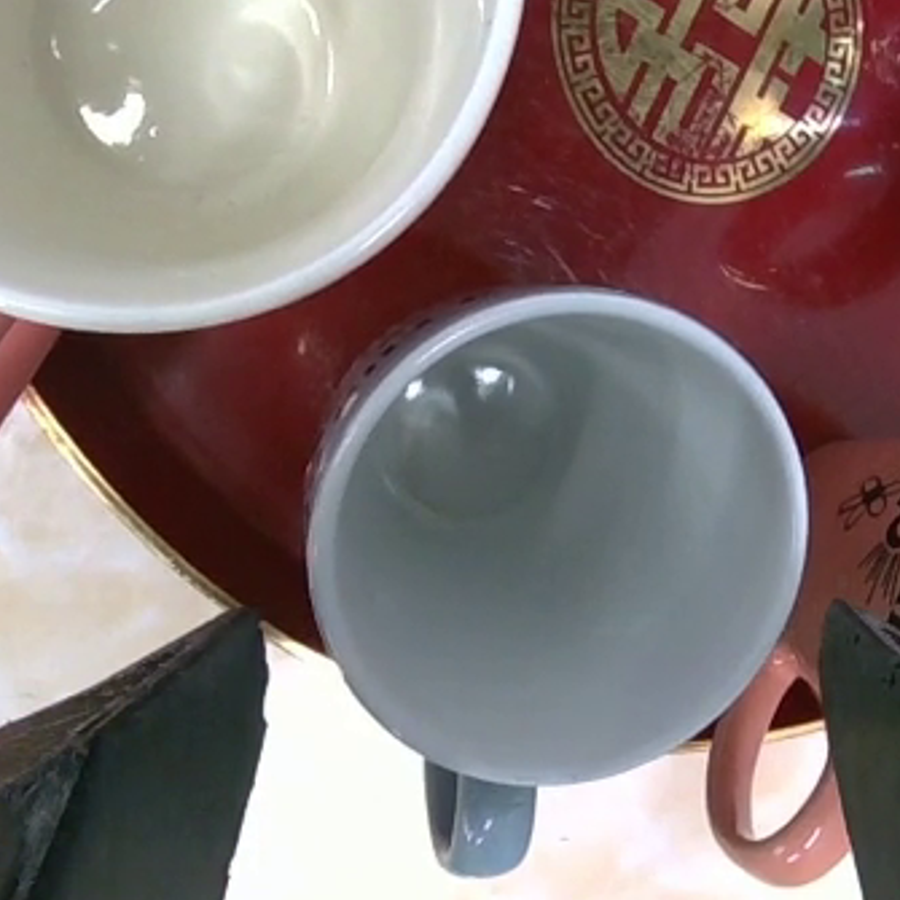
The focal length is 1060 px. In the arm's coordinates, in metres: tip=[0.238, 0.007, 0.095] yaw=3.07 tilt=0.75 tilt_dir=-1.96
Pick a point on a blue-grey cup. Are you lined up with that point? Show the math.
Blue-grey cup: at (557, 487)
Spot straight below the gripper: (480, 562)
Gap right in the image ≈ 0.017 m
Gap up in the image ≈ 0.010 m
Image right, in the arm's axes = (cos(yaw), sin(yaw)) = (cos(3.07), sin(3.07)) = (-0.997, 0.072)
Image up, in the arm's axes = (-sin(yaw), cos(yaw)) = (-0.072, -0.997)
Move = gap right * image right + gap up * image up = 0.017 * (-0.997, 0.072) + 0.010 * (-0.072, -0.997) = (-0.018, -0.009) m
Goal = tip + move = (0.238, 0.007) + (-0.018, -0.009) = (0.220, -0.002) m
Distance to move = sqrt((-0.018)^2 + (-0.009)^2) = 0.02012 m
Lined up (within 0.02 m)? 0.02012 >= 0.02, so no
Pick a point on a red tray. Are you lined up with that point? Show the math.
Red tray: at (791, 200)
Spot straight below the gripper: (480, 562)
Gap right in the image ≈ 0.076 m
Gap up in the image ≈ 0.069 m
Image right, in the arm's axes = (cos(yaw), sin(yaw)) = (cos(3.07), sin(3.07)) = (-0.997, 0.072)
Image up, in the arm's axes = (-sin(yaw), cos(yaw)) = (-0.072, -0.997)
Move = gap right * image right + gap up * image up = 0.076 * (-0.997, 0.072) + 0.069 * (-0.072, -0.997) = (-0.081, -0.063) m
Goal = tip + move = (0.238, 0.007) + (-0.081, -0.063) = (0.157, -0.056) m
Distance to move = sqrt((-0.081)^2 + (-0.063)^2) = 0.103 m
Lined up (within 0.02 m)? 0.103 >= 0.02, so no
